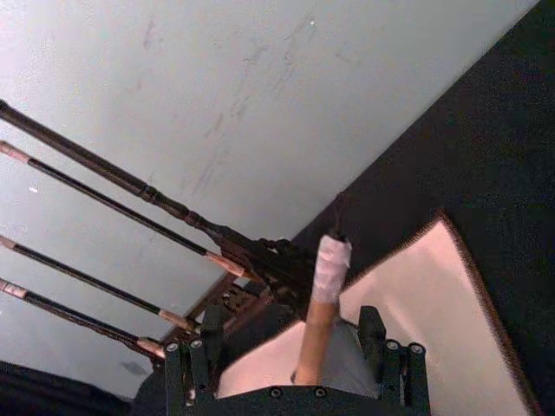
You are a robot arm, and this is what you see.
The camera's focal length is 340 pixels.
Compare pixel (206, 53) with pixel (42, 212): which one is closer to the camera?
Pixel (206, 53).
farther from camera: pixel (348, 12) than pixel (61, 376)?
Nope.
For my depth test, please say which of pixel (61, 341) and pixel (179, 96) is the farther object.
Pixel (61, 341).
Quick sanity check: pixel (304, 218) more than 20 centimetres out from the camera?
Yep.
